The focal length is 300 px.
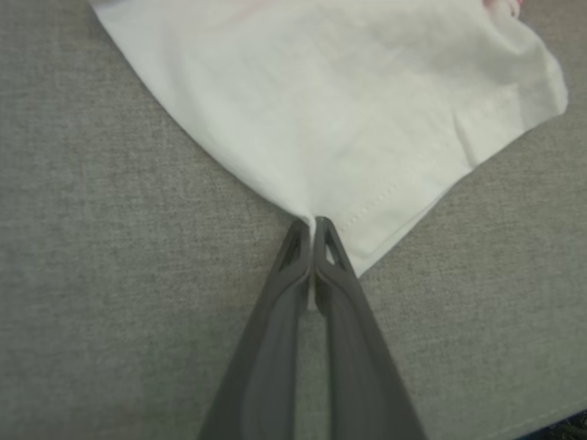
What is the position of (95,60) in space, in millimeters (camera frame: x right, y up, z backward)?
(-62, 50, -91)

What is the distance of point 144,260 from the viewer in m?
0.09

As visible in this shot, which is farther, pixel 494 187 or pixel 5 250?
pixel 494 187

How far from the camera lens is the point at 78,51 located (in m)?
0.09

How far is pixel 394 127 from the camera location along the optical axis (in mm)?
105

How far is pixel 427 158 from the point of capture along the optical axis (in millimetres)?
106

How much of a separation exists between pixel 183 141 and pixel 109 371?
70 mm

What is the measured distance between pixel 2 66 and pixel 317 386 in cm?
13.9

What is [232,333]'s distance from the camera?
0.296ft

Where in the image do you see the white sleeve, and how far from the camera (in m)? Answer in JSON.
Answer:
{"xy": [339, 110], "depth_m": 0.102}

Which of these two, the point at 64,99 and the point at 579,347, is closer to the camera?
the point at 64,99

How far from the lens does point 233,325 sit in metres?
0.09

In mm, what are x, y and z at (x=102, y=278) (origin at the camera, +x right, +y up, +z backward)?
(-54, -16, -85)

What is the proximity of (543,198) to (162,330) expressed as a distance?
0.14 metres

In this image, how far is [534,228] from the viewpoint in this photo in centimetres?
10.9

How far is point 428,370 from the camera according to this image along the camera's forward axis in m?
0.10
